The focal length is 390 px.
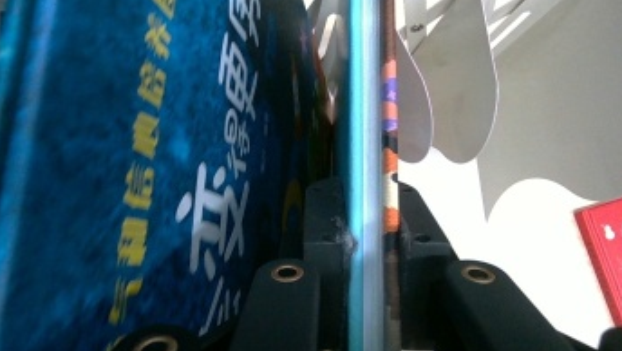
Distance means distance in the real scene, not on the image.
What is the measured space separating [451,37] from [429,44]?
25 millimetres

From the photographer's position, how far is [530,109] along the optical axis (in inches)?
11.81

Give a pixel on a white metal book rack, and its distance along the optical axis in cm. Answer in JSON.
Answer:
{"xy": [565, 104], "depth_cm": 26.7}

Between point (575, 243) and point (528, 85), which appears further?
point (575, 243)

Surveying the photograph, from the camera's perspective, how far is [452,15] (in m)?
0.24

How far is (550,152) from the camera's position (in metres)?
0.29

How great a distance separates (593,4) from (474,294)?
0.25 meters

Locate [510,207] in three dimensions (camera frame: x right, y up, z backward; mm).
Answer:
(186, -30, -358)

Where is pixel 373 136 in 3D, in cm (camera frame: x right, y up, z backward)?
(1.3, 0.8, -8.3)

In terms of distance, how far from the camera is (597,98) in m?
0.24

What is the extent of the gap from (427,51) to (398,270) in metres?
0.24

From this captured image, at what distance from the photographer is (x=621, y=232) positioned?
356 millimetres

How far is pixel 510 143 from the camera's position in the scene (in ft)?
1.09

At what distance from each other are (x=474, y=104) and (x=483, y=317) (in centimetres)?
21.1

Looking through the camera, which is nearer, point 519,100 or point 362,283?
point 362,283

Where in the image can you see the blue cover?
(147, 165)

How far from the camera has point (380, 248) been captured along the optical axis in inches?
3.08

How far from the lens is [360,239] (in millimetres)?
80

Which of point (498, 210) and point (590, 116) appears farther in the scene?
point (498, 210)
